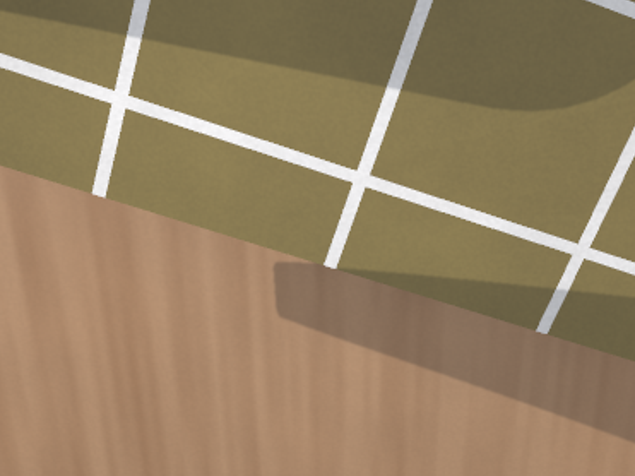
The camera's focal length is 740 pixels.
Homework: in the wrist camera image, how far above or below the gripper axis is pixel column 201, row 62? Up by 3.4 cm.
Quick one: is pixel column 201, row 62 leftward of the tool tip? Yes.
Would a 3 cm advance of the TCP along its approach vector fall short of pixel column 201, row 62? Yes.
